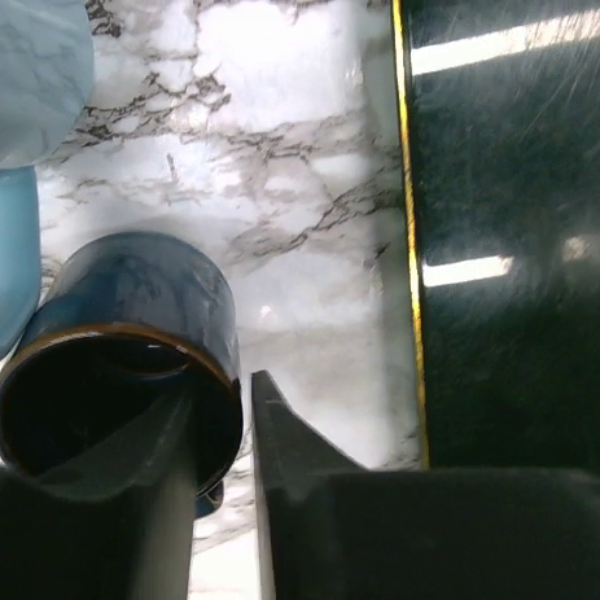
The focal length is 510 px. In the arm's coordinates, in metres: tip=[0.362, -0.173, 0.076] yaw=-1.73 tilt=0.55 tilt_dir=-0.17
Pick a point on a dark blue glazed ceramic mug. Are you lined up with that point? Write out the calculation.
Dark blue glazed ceramic mug: at (134, 323)
Spot straight below the gripper: (226, 381)
Gap right in the picture ≈ -0.022 m
Gap up in the picture ≈ 0.024 m
Picture right, in the arm's axes = (cos(yaw), sin(yaw)) = (cos(-1.73), sin(-1.73)) = (-0.159, -0.987)
Picture up, in the arm's axes = (-sin(yaw), cos(yaw)) = (0.987, -0.159)
Move = gap right × picture right + gap up × picture up = -0.022 × (-0.159, -0.987) + 0.024 × (0.987, -0.159) = (0.027, 0.018) m
New position = tip + move = (0.362, -0.173) + (0.027, 0.018) = (0.389, -0.155) m
Distance to move = √(0.027² + 0.018²) = 0.032 m
Lined up (within 0.02 m)? 0.032 ≥ 0.02, so no
